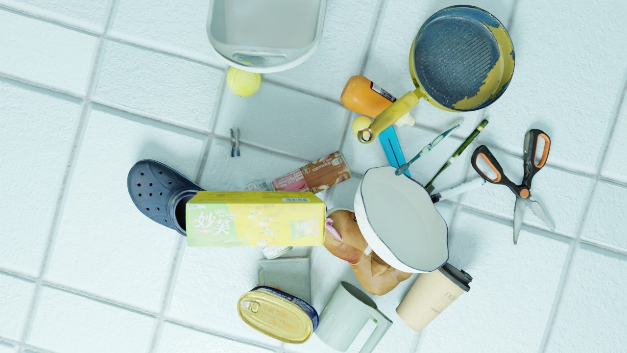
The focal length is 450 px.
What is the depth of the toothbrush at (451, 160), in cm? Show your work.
Edges: (485, 119), (426, 191)
Real span across the view ≈ 18.0 cm
Span in the image = √((485 − 426)² + (191 − 119)²) = 93 px
Depth = focal length × real span / span in the image = 450 × 18.0 / 93 = 87.1 cm
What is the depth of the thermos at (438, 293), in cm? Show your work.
Edges: (403, 321), (463, 270)
Real span across the view ≈ 14.8 cm
Span in the image = √((463 − 403)² + (321 − 270)²) = 79 px
Depth = focal length × real span / span in the image = 450 × 14.8 / 79 = 84.3 cm
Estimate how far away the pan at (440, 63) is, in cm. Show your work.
Edges: (452, 5), (370, 143)
Real span across the view ≈ 29.0 cm
Span in the image = √((452 − 370)² + (143 − 5)²) = 161 px
Depth = focal length × real span / span in the image = 450 × 29.0 / 161 = 81.1 cm
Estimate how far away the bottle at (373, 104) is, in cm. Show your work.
Edges: (345, 85), (412, 126)
Real span across the view ≈ 14.9 cm
Span in the image = √((412 − 345)² + (126 − 85)²) = 79 px
Depth = focal length × real span / span in the image = 450 × 14.9 / 79 = 84.9 cm
